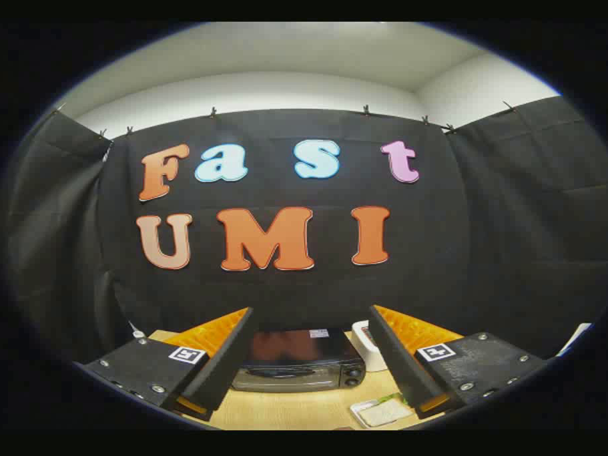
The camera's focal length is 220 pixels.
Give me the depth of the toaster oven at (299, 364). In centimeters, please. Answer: I'd say 39.0 centimeters.
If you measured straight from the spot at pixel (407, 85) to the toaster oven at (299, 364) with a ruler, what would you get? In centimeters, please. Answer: roughly 251.4 centimeters
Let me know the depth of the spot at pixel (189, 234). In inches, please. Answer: It's about 31.2 inches away.
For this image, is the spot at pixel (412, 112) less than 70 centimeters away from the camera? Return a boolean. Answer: false
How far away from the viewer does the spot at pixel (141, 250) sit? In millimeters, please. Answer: Roughly 770 millimeters from the viewpoint.
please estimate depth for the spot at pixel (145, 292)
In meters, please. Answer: Depth: 0.767 meters.
